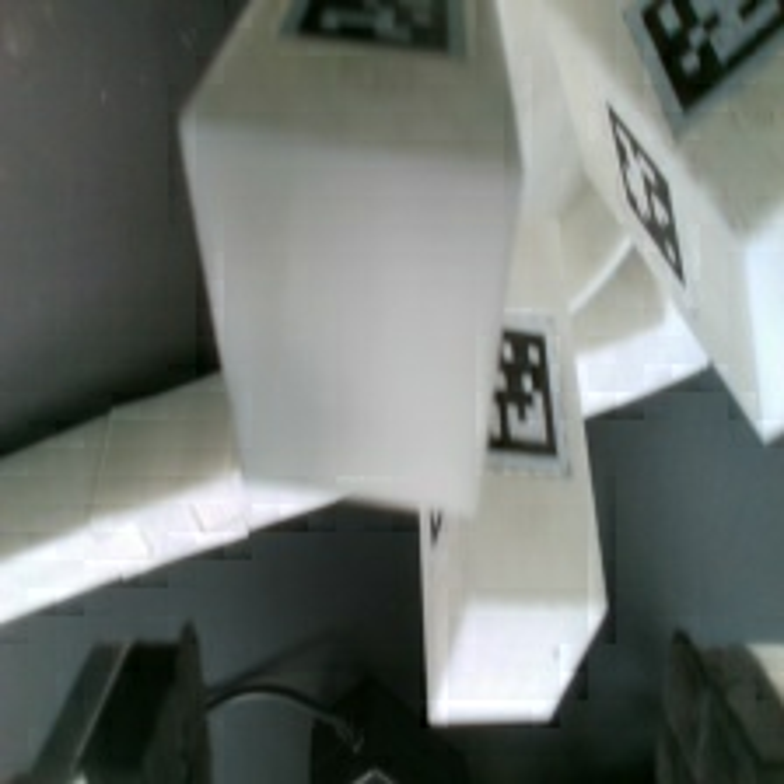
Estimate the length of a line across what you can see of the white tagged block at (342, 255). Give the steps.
True span ≈ 3.3 cm
Opposite edges: (204, 255), (509, 255)
Apparent span = 509 - 204 = 305 px
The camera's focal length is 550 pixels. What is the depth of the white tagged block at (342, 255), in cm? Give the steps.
Distance = focal length * true span / apparent span = 550 * 3.3 / 305 = 6.0 cm
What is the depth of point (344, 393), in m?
0.07
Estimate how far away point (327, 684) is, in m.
0.33
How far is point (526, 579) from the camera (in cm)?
12.5
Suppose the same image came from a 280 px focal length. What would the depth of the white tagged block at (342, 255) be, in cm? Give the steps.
Distance = focal length * true span / apparent span = 280 * 3.3 / 305 = 3.0 cm
